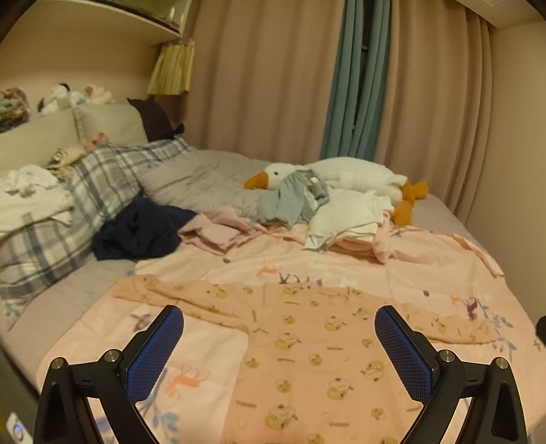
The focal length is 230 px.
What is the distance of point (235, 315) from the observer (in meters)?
0.451

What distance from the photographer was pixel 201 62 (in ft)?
4.318

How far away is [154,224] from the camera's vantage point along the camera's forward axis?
573mm

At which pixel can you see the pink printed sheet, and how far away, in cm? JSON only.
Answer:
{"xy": [430, 261], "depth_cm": 69.0}

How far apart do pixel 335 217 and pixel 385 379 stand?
517mm

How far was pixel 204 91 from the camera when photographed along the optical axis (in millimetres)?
1417

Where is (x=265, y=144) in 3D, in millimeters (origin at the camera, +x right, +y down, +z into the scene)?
(-57, -539, 1532)

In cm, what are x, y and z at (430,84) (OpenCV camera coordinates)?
(104.6, -97.1, 107.2)

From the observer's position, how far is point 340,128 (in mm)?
1358

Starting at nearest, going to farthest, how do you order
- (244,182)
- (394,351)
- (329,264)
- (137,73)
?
(394,351)
(329,264)
(244,182)
(137,73)

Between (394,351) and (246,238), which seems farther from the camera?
(246,238)

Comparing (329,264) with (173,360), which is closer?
(173,360)

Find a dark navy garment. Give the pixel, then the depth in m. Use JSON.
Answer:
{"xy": [140, 232], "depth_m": 0.545}

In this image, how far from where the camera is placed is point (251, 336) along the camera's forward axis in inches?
15.99

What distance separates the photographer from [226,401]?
0.269 meters

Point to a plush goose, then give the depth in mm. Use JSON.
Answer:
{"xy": [341, 174], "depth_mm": 1000}

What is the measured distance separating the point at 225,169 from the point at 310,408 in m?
1.208

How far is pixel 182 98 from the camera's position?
1443mm

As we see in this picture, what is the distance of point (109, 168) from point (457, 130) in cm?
202.0

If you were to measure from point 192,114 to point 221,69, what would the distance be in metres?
0.394
